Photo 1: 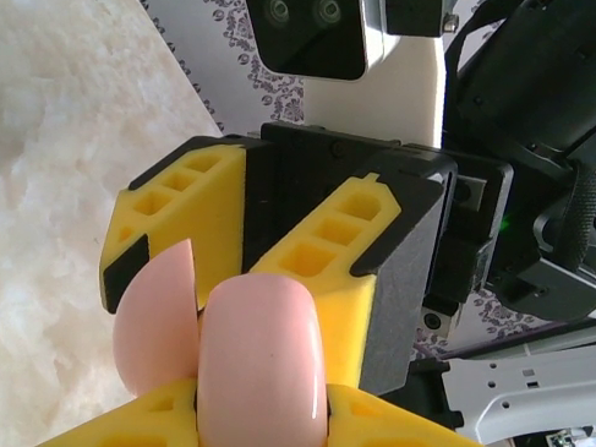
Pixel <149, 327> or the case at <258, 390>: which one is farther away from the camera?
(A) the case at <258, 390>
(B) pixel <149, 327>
B
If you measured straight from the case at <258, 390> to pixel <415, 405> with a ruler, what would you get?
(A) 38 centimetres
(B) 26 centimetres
A
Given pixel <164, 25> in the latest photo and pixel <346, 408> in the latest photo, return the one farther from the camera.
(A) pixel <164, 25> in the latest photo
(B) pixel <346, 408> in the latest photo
A
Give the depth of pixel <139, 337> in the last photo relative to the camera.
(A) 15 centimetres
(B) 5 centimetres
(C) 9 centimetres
C
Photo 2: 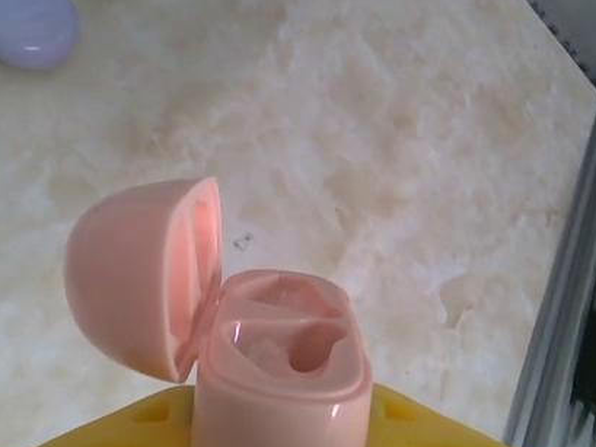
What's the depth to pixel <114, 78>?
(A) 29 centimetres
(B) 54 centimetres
A
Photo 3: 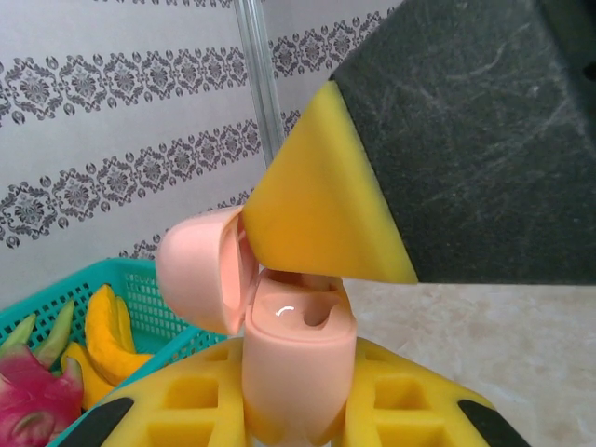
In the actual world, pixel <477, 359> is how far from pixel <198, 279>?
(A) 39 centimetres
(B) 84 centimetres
A
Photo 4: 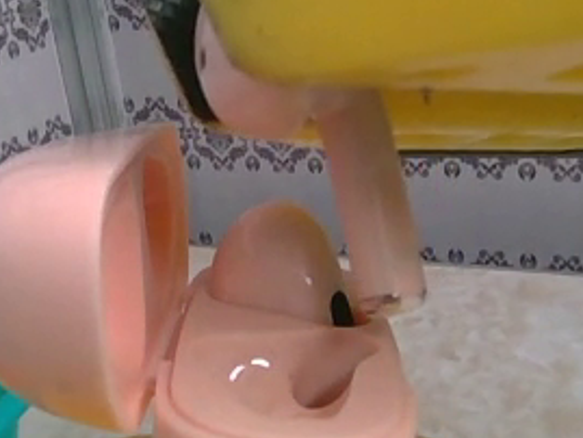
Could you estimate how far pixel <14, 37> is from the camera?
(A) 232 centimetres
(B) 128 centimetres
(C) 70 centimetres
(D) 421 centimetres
C
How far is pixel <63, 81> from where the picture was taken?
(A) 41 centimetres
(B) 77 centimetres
B
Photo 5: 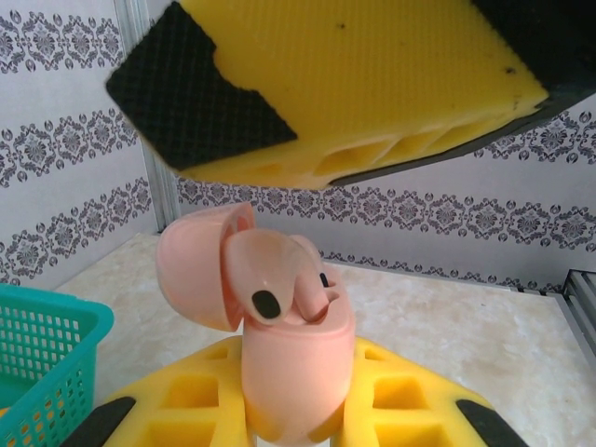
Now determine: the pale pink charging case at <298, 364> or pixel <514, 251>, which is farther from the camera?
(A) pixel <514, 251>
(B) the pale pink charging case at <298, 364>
A
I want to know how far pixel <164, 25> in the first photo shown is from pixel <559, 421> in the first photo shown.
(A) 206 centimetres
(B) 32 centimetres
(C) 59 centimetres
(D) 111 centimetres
C
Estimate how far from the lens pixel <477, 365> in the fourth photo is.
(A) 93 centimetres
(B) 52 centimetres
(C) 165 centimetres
B
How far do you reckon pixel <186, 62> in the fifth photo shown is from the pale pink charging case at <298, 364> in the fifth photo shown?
5 centimetres
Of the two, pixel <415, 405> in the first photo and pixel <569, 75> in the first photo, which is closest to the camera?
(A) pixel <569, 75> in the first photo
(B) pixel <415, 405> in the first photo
A
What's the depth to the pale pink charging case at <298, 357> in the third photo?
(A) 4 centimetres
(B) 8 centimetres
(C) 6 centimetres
C
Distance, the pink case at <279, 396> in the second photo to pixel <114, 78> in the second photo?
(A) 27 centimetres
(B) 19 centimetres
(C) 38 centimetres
A
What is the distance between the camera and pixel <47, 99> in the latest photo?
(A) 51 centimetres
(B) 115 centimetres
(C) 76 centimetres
A
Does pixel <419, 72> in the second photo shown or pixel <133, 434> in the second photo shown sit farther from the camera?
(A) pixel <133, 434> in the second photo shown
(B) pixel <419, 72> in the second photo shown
B
